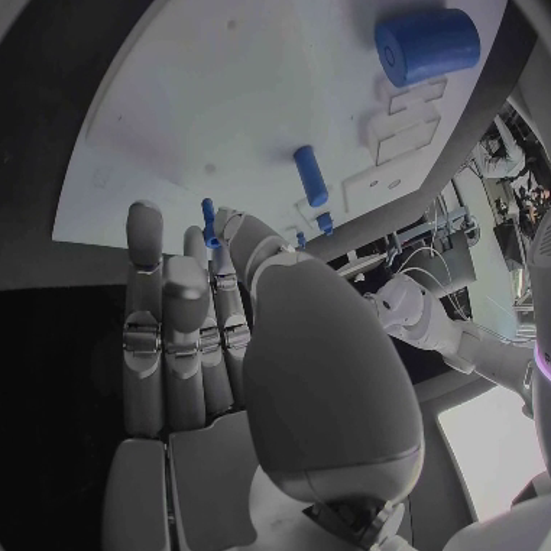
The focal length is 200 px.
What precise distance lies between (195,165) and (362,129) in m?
0.14

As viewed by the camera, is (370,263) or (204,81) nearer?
(204,81)

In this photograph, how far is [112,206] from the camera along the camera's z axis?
0.12 meters

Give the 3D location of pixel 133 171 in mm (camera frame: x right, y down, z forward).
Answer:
(-86, -53, 95)

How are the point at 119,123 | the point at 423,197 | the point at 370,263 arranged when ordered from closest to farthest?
the point at 119,123
the point at 423,197
the point at 370,263

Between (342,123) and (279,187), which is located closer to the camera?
(342,123)

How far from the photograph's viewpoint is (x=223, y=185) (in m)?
0.15

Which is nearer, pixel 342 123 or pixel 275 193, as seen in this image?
pixel 342 123

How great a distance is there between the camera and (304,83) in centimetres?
9.6

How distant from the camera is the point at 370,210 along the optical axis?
0.37m

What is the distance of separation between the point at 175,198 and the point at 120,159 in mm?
57

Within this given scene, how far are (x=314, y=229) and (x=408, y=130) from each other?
0.696 feet

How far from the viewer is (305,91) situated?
10.2cm

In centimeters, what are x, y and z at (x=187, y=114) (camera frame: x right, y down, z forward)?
(-4.4, -6.7, 8.2)

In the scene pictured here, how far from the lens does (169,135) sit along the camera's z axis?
0.09 m

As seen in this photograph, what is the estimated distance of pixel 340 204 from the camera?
283 mm

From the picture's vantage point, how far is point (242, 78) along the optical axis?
7.9 cm

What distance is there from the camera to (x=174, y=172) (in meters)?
0.11

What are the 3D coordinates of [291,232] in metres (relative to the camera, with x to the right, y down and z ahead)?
(0.026, -0.057, 0.319)

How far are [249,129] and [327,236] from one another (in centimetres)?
35.5

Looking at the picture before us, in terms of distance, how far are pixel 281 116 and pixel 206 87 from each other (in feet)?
0.17

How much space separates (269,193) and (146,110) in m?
0.13

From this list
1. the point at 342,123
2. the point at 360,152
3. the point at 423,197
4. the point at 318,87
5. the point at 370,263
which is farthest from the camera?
the point at 370,263
